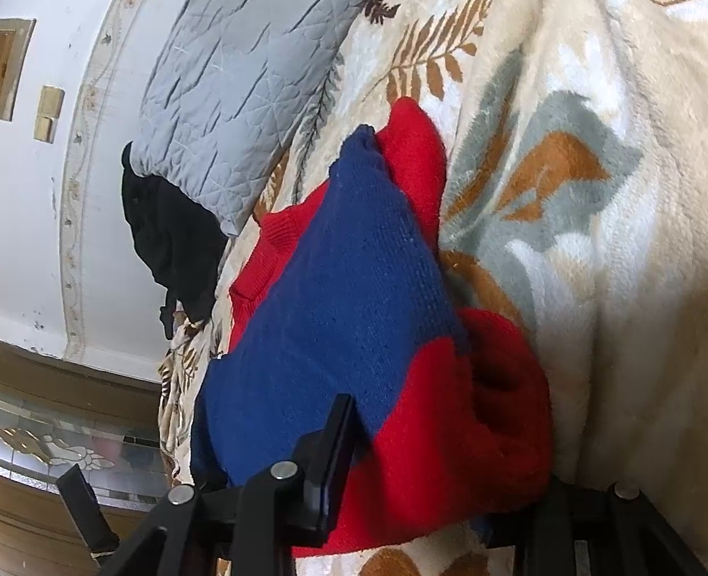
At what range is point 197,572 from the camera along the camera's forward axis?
0.05 m

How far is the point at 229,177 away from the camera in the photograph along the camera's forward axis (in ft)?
1.51

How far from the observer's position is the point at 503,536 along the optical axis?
0.198ft

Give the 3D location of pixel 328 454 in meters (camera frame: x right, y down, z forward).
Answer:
(-0.008, 0.044, 0.086)

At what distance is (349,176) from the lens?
0.584 ft

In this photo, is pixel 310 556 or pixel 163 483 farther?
pixel 163 483

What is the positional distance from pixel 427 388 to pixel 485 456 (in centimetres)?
2.4

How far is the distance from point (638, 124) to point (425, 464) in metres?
0.11

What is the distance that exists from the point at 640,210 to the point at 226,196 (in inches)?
19.56

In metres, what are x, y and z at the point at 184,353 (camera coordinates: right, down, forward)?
(-0.416, 0.150, 0.773)

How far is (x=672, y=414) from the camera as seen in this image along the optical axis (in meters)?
0.05

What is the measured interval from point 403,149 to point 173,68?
52.5 cm

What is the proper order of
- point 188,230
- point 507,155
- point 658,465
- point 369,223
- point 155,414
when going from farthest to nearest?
point 155,414 > point 188,230 > point 369,223 > point 507,155 > point 658,465

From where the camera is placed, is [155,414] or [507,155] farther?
[155,414]

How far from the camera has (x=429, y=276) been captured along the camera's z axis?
110mm

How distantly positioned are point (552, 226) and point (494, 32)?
0.12 m

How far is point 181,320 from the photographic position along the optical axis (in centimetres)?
81.3

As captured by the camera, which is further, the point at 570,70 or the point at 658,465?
the point at 570,70

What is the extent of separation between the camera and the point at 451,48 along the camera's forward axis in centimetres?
19.6

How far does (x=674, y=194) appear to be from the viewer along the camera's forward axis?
0.06 metres

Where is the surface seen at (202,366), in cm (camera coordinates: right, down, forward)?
(-30.4, 14.9, 64.0)

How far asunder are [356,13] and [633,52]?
40.9 cm

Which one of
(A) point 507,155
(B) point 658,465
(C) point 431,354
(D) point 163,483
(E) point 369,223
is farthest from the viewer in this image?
(D) point 163,483
